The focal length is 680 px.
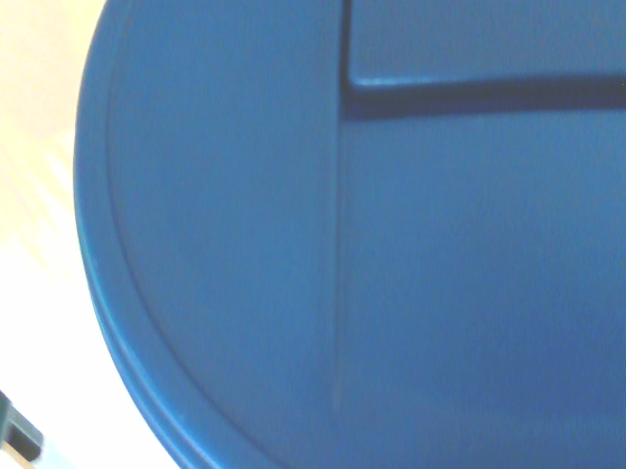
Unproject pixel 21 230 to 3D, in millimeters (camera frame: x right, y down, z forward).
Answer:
(-153, -2, 357)

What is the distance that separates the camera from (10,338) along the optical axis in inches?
15.45

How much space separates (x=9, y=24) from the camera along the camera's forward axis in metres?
0.304

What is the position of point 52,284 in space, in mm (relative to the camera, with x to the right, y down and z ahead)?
(-145, 28, 378)

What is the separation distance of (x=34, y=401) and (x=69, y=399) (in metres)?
0.021

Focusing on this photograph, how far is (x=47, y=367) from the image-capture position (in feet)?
1.339

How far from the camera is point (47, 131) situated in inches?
13.09

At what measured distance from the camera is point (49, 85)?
0.321m

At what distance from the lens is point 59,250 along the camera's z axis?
0.367m

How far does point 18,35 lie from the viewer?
12.09 inches

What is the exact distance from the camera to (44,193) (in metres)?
0.349

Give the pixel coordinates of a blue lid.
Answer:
(395,254)
